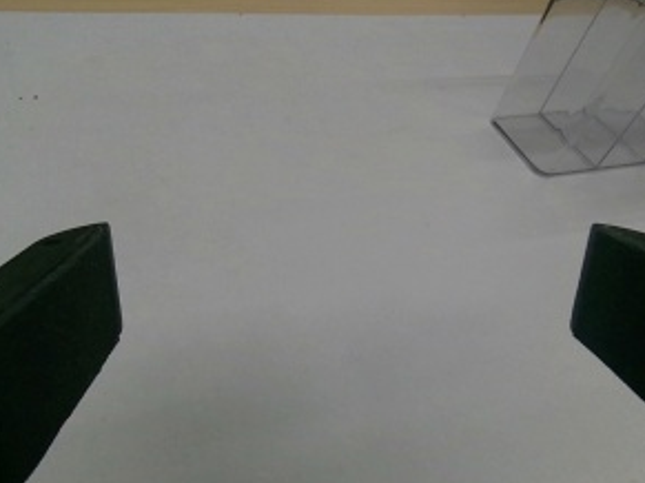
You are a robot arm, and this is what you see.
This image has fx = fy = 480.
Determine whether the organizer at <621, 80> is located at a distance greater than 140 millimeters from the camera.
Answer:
Yep
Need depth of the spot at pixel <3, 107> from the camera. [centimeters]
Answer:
About 25.6 centimeters
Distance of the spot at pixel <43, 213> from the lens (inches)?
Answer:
About 8.4 inches
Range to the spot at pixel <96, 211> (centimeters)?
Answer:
About 22.0 centimeters
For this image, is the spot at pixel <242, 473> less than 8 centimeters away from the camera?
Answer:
Nope
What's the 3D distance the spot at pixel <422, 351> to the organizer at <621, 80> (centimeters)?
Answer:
About 17.5 centimeters
